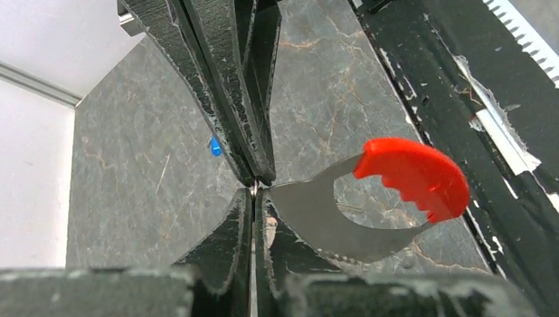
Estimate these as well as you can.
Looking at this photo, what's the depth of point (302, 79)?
About 52.6cm from the camera.

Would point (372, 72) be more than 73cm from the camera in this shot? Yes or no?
no

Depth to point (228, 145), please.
I'd estimate 12.9cm.

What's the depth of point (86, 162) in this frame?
It's about 83.5cm away.

